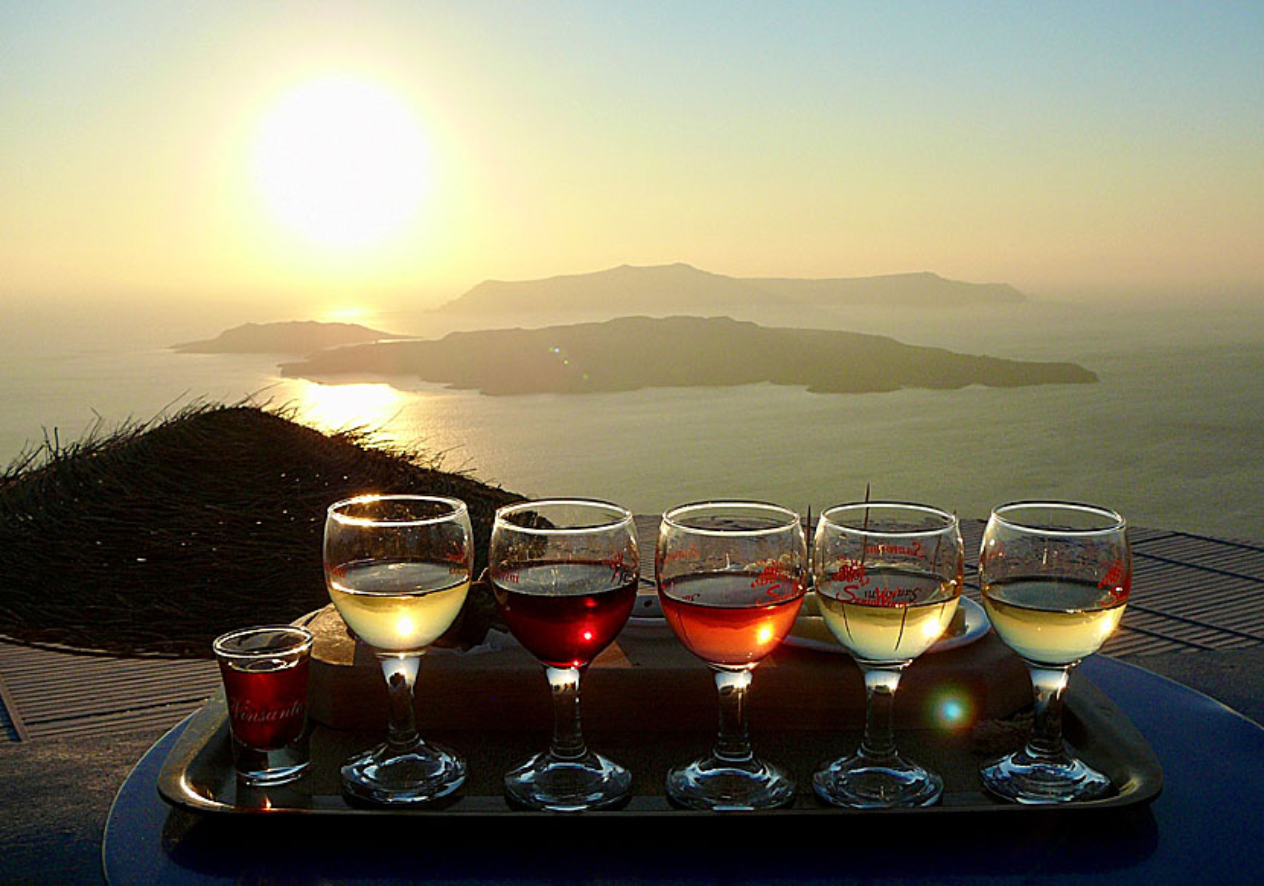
(1) Camera distance of the wine glass at (398, 620)? No need to be exact.
Solution: The depth is 76 cm.
(2) Estimate the actual length of the small shot glass at (267, 701). No need to be exact.
Solution: around 7 cm
(3) Let me know the length of the wine glass at (398, 620). No need to be exact.
Solution: I make the wine glass at (398, 620) about 14 cm.
